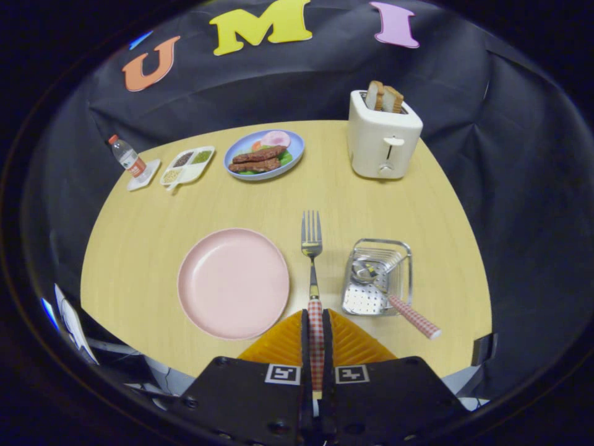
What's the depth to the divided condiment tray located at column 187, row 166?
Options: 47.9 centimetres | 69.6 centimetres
47.9 centimetres
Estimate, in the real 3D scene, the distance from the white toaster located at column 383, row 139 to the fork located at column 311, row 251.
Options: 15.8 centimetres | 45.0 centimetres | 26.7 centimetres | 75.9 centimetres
26.7 centimetres
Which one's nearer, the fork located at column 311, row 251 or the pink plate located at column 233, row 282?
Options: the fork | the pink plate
the fork
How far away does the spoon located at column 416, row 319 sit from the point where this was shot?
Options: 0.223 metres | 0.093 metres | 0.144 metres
0.144 metres
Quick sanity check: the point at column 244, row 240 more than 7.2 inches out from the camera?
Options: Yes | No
Yes
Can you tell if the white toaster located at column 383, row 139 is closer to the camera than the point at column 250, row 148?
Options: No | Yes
Yes
